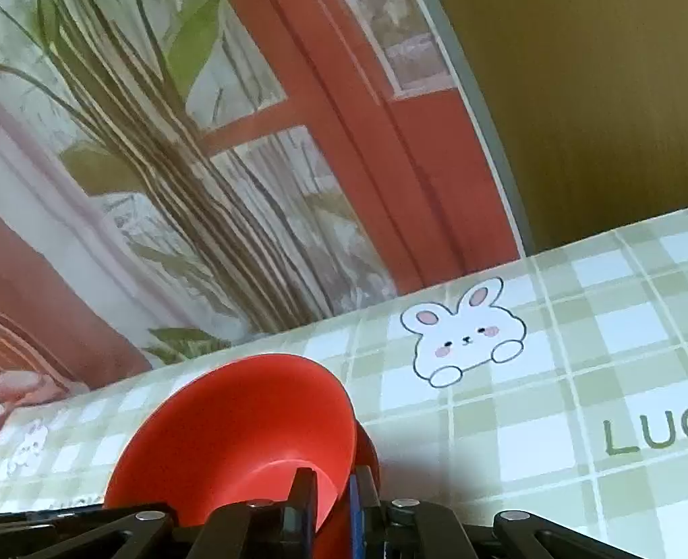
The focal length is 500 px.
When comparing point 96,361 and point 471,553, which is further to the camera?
point 96,361

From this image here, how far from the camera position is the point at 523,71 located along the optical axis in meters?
0.334

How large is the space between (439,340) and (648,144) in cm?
24.2

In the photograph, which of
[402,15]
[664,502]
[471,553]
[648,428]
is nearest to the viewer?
[471,553]

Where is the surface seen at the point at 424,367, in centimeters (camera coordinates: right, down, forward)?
(4.9, 5.3, 30.1)

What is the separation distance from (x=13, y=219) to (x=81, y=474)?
242 mm

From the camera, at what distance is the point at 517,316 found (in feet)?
0.994

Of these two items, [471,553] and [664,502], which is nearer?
[471,553]

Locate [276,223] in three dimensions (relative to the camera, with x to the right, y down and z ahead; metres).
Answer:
(-0.053, -0.045, 0.399)

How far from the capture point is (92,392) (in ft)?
1.679

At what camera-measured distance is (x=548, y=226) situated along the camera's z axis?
1.286 feet

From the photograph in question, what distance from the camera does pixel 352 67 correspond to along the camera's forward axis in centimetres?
31.8

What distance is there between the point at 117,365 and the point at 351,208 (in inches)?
13.20

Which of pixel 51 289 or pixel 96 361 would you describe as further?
pixel 96 361

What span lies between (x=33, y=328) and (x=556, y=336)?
1.694ft

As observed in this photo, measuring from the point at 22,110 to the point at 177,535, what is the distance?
38.8cm

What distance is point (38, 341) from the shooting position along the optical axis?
1.656ft

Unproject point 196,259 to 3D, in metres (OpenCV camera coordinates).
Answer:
(-0.127, -0.020, 0.430)

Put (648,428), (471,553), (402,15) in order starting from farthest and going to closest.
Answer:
(402,15), (648,428), (471,553)

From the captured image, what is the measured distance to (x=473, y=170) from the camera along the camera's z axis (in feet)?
1.138

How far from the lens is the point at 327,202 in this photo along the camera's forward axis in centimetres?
38.0

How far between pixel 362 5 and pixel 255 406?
24.9 centimetres

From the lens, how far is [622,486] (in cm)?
18.2
